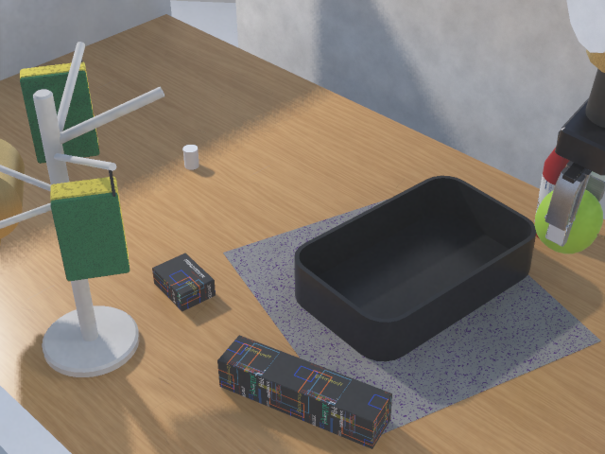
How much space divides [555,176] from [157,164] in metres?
0.573

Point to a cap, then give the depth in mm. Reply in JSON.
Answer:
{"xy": [191, 157], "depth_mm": 1403}

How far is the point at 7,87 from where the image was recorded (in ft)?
5.310

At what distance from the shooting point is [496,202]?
48.75 inches

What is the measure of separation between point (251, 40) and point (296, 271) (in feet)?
3.148

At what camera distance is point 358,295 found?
1.186 meters

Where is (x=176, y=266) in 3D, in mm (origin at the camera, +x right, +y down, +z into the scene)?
(-156, 48, 1198)

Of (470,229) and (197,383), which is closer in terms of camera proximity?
(197,383)

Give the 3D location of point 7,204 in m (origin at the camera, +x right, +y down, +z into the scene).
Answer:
(-0.324, -0.024, 1.066)

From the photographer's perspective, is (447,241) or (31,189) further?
(31,189)

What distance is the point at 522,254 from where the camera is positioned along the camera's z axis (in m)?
1.179

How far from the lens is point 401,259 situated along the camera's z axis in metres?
1.240

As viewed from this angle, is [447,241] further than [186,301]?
Yes

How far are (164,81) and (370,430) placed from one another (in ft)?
2.756

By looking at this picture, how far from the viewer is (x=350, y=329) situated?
1.106 m

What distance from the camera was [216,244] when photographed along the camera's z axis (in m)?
1.275

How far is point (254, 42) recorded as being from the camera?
1.998 m

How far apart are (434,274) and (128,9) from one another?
863 millimetres
